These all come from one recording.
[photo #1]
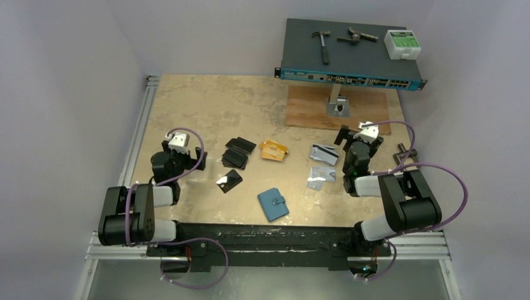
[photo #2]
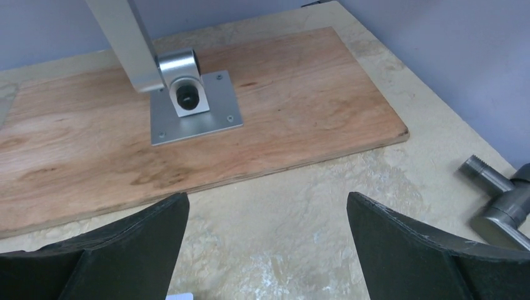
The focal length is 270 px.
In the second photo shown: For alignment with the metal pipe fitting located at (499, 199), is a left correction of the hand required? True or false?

false

